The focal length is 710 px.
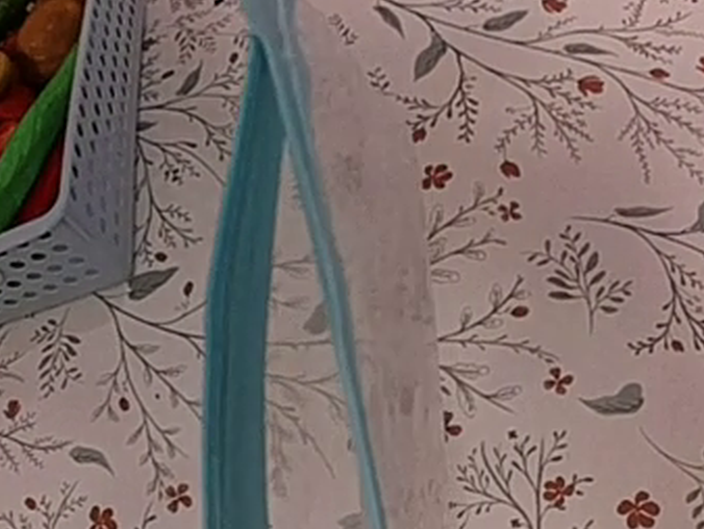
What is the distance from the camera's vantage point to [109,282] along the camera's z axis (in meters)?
0.39

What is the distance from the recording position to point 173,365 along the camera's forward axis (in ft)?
1.18

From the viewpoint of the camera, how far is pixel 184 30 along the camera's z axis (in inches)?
19.58

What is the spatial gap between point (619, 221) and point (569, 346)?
7.1 centimetres

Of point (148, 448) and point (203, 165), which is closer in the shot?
point (148, 448)

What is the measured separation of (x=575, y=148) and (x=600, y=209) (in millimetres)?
40

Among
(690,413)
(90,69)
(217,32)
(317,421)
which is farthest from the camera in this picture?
(217,32)

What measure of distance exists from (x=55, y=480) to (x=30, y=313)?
0.347ft

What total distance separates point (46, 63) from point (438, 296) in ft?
1.06

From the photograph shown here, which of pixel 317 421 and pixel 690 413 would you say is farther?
pixel 317 421

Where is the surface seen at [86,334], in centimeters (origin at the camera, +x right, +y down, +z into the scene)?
(-15.2, 3.8, 38.5)

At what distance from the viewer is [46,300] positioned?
0.39m

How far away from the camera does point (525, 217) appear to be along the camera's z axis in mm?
347

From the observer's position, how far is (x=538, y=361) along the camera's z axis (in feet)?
1.02

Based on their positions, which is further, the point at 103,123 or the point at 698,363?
the point at 103,123

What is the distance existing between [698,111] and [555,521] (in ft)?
0.76

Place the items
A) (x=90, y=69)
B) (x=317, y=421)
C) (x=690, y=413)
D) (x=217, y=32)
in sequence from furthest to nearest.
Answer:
(x=217, y=32), (x=90, y=69), (x=317, y=421), (x=690, y=413)

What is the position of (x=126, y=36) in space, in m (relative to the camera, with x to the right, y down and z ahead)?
(-0.159, -0.162, 0.468)

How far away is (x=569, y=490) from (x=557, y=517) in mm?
13

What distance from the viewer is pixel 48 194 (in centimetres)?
42.0

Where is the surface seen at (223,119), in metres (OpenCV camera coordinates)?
(-0.080, -0.091, 0.437)

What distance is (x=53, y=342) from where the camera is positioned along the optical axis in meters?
0.39

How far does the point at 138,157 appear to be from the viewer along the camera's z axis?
44.3cm
